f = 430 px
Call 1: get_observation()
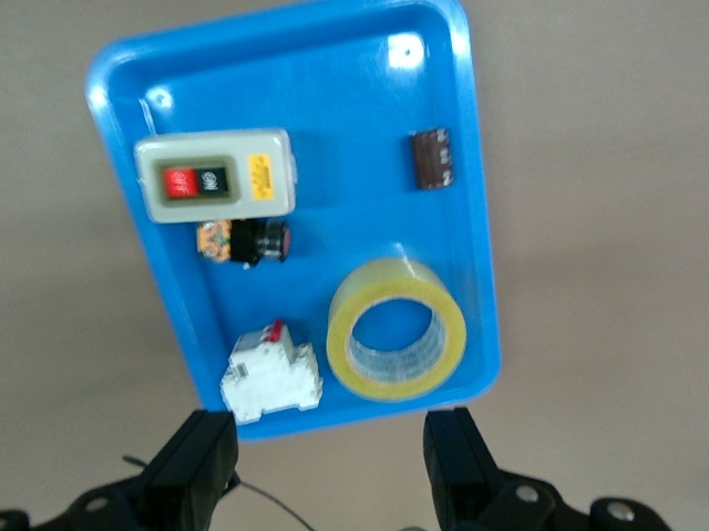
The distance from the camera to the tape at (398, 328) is 0.39 m.
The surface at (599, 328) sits 0.40 m from the camera.
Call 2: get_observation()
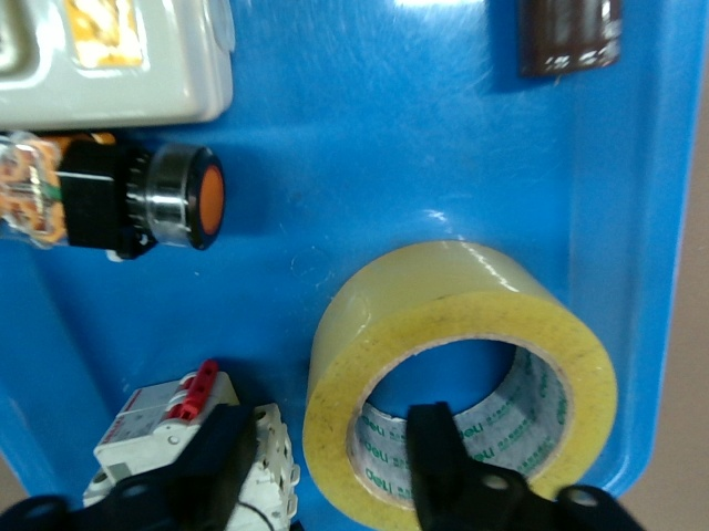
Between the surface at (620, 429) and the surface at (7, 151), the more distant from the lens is the surface at (620, 429).
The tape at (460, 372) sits 0.20 m from the camera.
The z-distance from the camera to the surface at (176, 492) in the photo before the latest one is 0.11 m.
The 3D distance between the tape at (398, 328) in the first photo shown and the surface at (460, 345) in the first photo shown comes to 0.07 m.
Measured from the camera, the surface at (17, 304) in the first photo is 0.37 m away.
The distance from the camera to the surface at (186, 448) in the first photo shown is 0.13 m.
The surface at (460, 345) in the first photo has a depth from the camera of 0.35 m.
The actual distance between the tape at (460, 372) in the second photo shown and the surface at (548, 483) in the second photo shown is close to 0.06 m.
